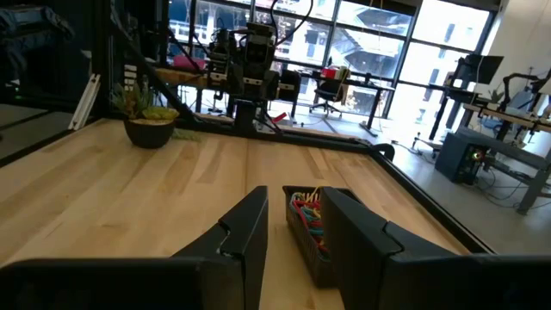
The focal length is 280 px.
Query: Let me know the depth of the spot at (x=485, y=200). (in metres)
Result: The depth of the spot at (x=485, y=200) is 2.842m.
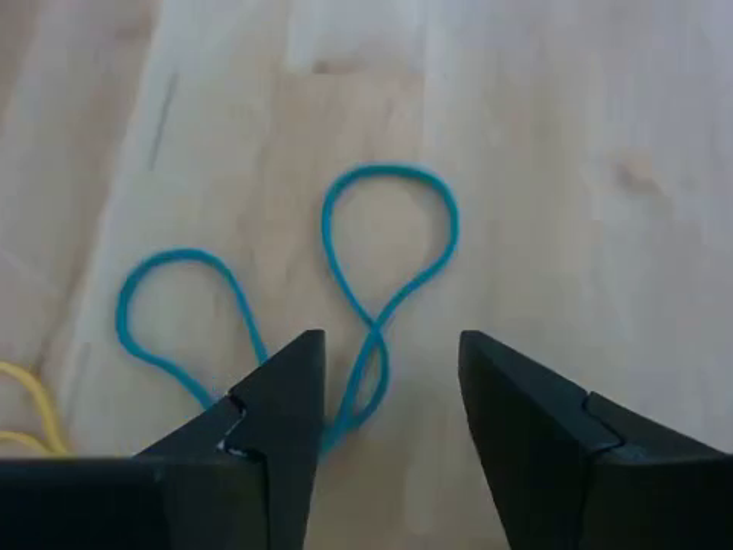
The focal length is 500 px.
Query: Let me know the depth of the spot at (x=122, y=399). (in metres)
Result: The depth of the spot at (x=122, y=399) is 0.123m.
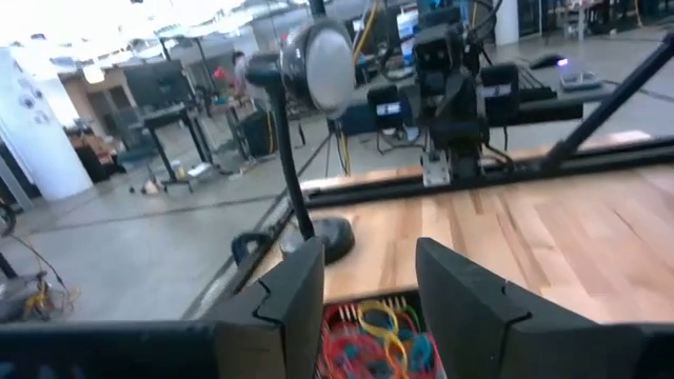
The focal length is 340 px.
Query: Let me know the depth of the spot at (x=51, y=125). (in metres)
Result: The depth of the spot at (x=51, y=125) is 4.563m.
